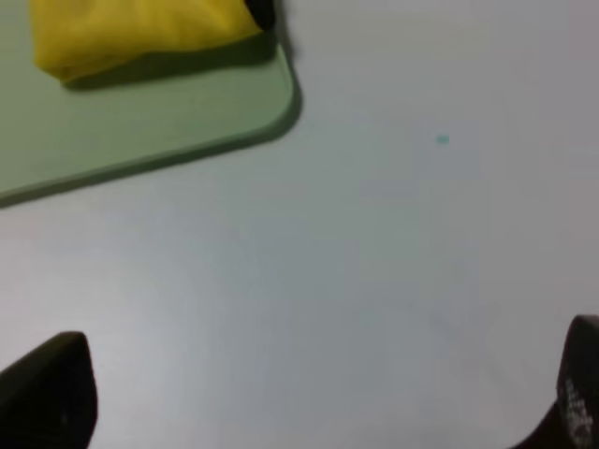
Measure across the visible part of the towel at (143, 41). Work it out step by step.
Real size ≈ 12.9 cm
Opposite edges: (33, 41), (235, 41)
Size in the image = 235 − 33 = 202 px
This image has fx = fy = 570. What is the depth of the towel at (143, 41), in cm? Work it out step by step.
Distance = focal length × real size ÷ size in the image = 570 × 12.9 ÷ 202 = 36.4 cm
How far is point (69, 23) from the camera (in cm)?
35.7
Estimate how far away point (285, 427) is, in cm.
31.2
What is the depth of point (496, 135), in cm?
37.2
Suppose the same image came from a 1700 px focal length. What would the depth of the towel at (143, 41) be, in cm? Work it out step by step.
Distance = focal length × real size ÷ size in the image = 1700 × 12.9 ÷ 202 = 108.6 cm
